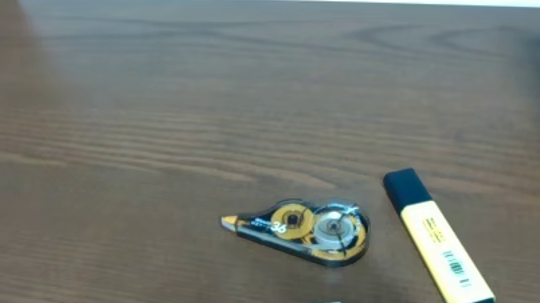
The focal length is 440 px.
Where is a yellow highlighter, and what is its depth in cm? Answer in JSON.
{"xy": [462, 286], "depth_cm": 24.2}
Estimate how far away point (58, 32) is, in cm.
53.7
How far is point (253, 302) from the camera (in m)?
0.256
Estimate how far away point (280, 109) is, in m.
0.399
